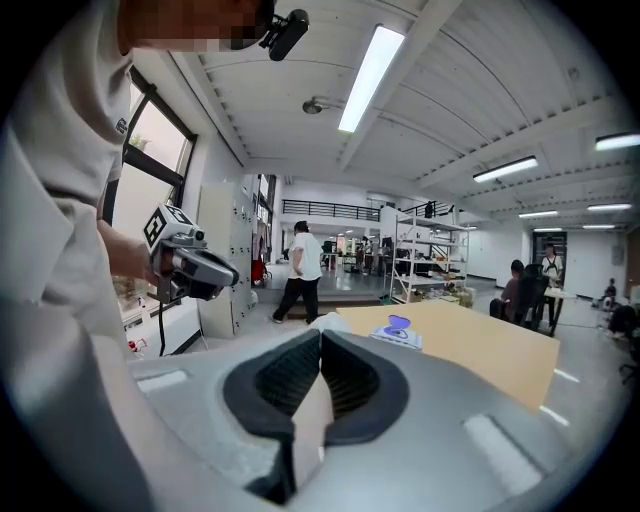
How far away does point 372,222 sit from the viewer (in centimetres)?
545.0

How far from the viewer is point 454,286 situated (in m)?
3.12

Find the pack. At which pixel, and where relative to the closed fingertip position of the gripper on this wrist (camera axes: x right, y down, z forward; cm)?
(395, 329), offset (34.8, 29.5, 50.1)

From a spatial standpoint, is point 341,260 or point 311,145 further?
point 341,260

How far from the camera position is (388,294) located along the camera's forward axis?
333.7 cm

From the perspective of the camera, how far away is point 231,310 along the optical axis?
1595mm

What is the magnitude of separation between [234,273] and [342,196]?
5766 mm

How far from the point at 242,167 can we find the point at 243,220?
61.86 inches

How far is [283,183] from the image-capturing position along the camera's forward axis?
5.08 m

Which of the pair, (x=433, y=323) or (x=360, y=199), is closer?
(x=433, y=323)

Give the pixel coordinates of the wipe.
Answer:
[328, 322]

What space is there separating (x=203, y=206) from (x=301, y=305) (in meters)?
2.17

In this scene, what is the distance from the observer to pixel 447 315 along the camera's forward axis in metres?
0.80

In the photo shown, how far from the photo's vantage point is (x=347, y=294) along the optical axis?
3.14 m

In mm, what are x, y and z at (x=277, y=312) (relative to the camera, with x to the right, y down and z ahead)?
(-673, 908, 2191)

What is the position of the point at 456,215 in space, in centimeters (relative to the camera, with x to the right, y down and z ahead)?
(386.1, -109.5, 336.5)

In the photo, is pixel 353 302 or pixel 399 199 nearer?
pixel 353 302

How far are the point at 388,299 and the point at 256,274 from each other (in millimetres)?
3005

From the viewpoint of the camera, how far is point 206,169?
149.3cm
